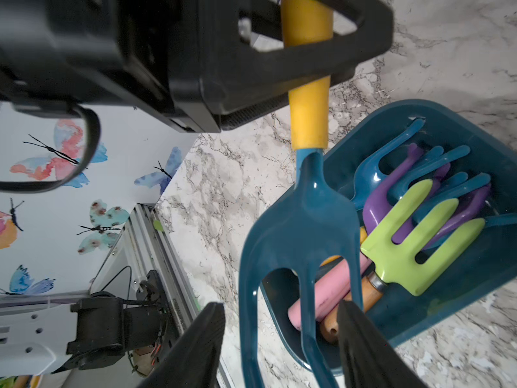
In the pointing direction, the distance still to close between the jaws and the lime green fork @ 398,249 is 0.10 m.
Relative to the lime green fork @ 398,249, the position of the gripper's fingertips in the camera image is lower.
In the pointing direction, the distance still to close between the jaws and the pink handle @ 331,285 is 0.10 m.
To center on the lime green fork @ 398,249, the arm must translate right.
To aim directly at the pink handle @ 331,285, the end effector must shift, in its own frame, down.
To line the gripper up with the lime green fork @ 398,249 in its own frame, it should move 0.12 m right and 0.05 m down.
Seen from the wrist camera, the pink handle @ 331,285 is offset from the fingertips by 0.06 m right.
